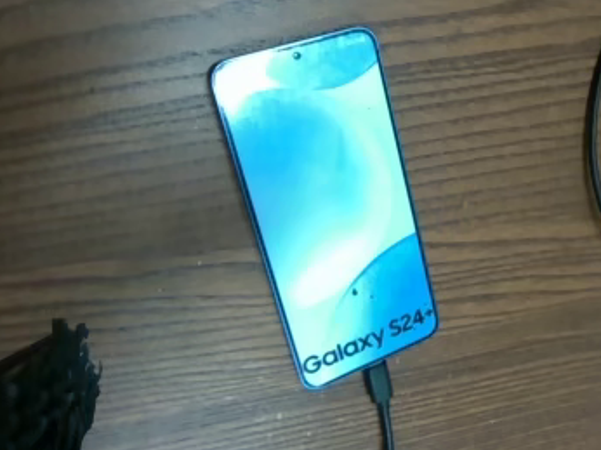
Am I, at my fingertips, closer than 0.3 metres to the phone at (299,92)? yes
